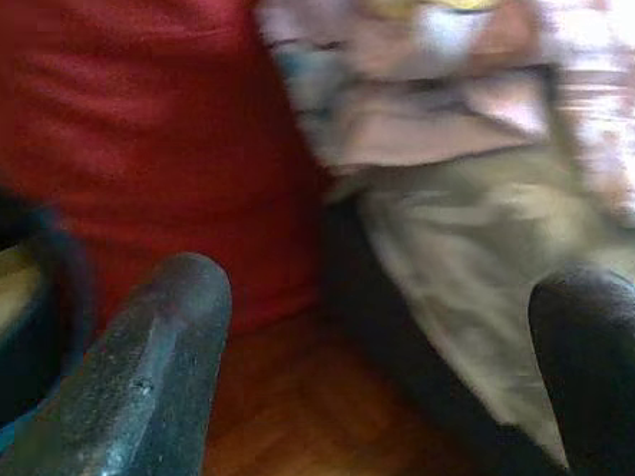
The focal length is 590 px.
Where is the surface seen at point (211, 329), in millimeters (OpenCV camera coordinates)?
(-16, 14, 89)

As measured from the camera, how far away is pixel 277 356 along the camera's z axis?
0.837m

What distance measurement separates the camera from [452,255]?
560mm

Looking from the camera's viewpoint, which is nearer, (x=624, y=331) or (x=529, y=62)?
(x=624, y=331)

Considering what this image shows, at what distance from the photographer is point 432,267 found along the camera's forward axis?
58.6cm

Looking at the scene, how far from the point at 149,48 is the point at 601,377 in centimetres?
56.1

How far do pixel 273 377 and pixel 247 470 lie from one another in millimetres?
134

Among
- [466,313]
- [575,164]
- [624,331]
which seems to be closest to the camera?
[624,331]

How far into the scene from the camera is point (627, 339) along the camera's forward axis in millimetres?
72

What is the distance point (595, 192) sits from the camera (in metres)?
0.455

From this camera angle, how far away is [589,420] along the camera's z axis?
7.9cm

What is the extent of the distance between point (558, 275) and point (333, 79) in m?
0.505

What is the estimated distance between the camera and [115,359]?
6.8cm

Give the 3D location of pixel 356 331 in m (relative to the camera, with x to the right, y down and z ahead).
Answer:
(0.057, 0.138, 0.830)

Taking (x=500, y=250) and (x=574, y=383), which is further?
(x=500, y=250)

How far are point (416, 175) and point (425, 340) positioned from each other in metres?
0.217

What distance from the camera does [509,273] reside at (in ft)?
1.687

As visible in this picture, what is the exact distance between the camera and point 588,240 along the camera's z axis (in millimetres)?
454

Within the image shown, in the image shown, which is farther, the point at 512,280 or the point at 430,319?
the point at 430,319

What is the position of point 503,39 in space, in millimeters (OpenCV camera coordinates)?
(157, -166, 480)

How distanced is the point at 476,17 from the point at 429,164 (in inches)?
5.36

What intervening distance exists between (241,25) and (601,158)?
37.2 cm

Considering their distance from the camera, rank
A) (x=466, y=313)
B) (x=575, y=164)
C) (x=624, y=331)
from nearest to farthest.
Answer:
(x=624, y=331) → (x=575, y=164) → (x=466, y=313)
